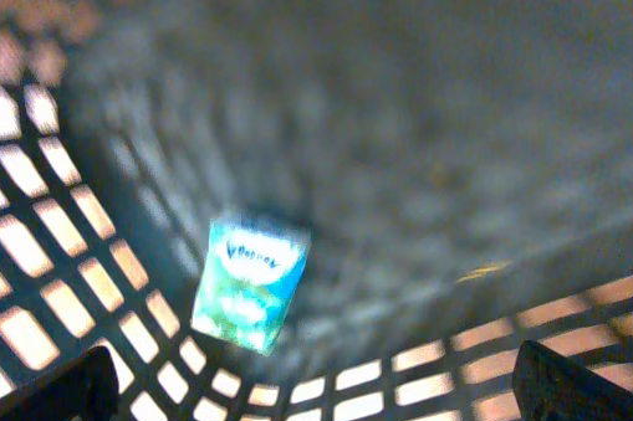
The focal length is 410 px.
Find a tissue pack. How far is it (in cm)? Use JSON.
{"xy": [255, 265], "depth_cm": 21.9}
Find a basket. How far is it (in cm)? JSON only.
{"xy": [52, 280], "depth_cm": 19.2}
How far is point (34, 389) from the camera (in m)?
0.072
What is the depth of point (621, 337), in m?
0.178
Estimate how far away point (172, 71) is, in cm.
21.9
